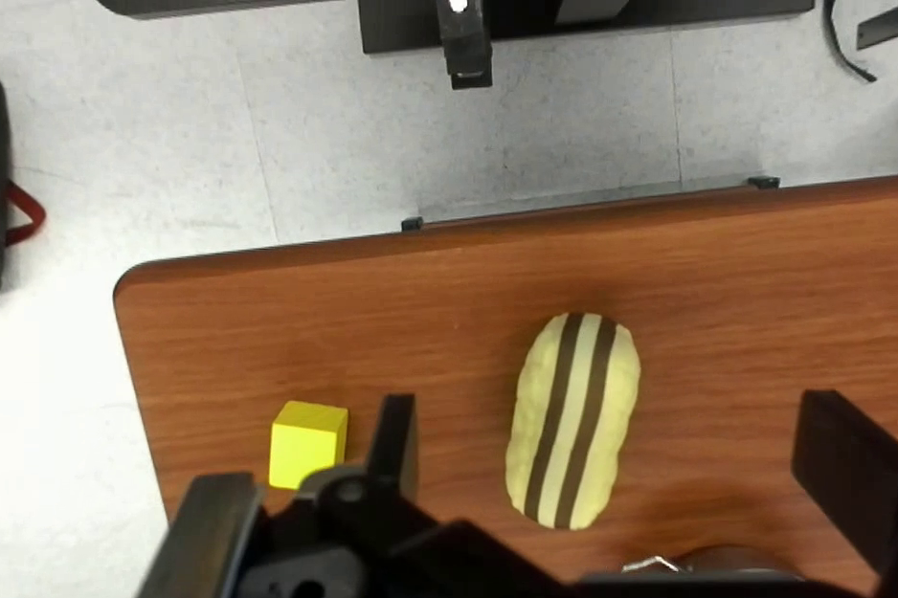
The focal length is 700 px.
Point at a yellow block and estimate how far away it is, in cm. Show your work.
Pixel: (311, 424)
Opposite edges: (271, 442), (344, 450)
Size in the image = sqrt((344 - 271)^2 + (450 - 442)^2) = 73 px
Physical size ≈ 3.2 cm
Distance = focal length * physical size / size in the image = 700 * 3.2 / 73 = 30.7 cm
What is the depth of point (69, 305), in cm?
112.1
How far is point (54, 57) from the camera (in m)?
1.027
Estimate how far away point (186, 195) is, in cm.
107.1
